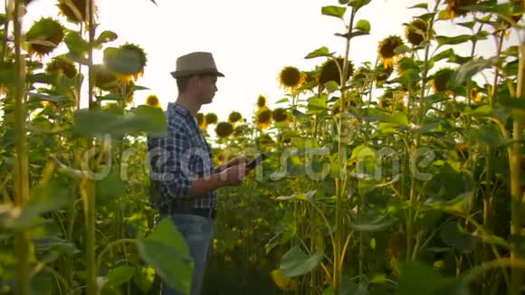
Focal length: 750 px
- Compute the real length of the hat brim. Roughly is fine.
- 1 foot, roughly.
- How far is the plaid shirt at pixel (179, 162) from the hat brim at pixel (195, 72)? Roughly is fine.
- Just about 2 feet.
- Measure the rolled-up sleeve at pixel (170, 165) for me, longest side. Roughly is fine.
- around 1 foot
- Estimate how far from the lens the green leaf at pixel (119, 122) is. Roughly is fine.
- I'd estimate 7 feet.
- Camera distance of the hat brim? Roughly is fine.
- It's 13 feet away.
- width check, the rolled-up sleeve at pixel (170, 165) vs 0.3 feet: is it wider
- yes
